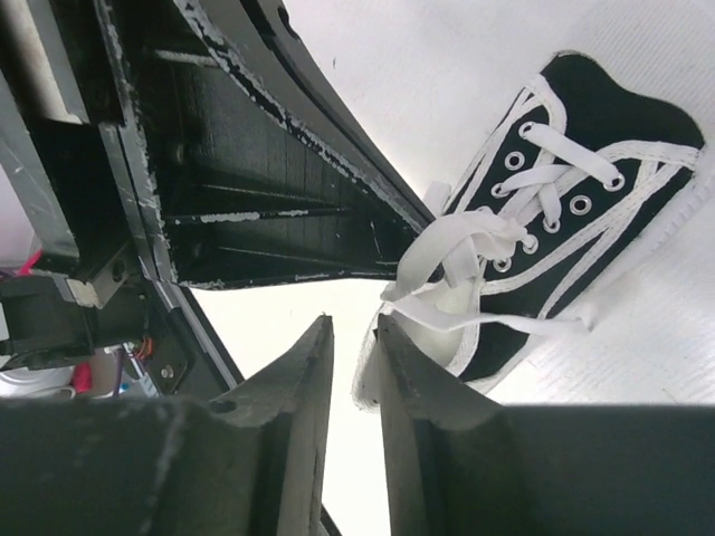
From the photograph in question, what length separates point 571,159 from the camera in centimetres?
18.7

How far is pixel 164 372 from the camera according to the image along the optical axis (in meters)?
0.476

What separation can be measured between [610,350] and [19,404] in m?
0.254

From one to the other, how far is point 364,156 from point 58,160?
0.070 meters

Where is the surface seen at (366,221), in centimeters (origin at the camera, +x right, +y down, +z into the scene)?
(0.2, -1.5, 12.2)

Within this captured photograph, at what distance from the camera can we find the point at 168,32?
87mm

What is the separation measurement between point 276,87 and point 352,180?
2.8 centimetres

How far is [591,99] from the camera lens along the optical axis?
189mm

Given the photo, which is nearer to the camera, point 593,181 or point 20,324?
point 593,181

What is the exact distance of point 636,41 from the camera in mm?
180

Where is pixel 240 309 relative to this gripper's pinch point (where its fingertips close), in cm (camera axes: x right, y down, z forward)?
(-11.0, 1.6, 26.0)

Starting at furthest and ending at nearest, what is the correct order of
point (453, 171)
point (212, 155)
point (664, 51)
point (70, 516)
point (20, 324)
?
point (20, 324)
point (453, 171)
point (664, 51)
point (212, 155)
point (70, 516)

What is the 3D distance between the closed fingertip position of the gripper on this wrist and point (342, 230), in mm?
39

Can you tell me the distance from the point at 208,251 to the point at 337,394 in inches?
9.58

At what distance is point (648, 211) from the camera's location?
7.20 inches

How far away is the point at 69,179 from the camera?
0.315 feet

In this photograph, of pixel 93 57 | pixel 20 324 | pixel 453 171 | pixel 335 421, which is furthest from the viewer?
pixel 20 324

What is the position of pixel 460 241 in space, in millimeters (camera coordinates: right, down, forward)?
(29, -9, 123)

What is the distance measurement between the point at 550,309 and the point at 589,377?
0.064 meters

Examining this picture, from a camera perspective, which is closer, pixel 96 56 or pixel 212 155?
pixel 96 56

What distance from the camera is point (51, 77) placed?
80mm

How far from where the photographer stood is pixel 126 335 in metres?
0.469

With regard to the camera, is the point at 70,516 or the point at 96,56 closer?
the point at 70,516

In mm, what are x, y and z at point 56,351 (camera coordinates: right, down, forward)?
(-282, 72, 402)

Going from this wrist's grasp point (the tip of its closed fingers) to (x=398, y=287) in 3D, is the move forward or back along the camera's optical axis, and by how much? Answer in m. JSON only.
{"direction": "back", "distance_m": 0.018}

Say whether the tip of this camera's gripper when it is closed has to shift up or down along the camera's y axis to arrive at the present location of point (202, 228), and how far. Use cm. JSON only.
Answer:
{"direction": "up", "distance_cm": 3.0}

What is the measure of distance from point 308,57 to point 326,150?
0.105ft
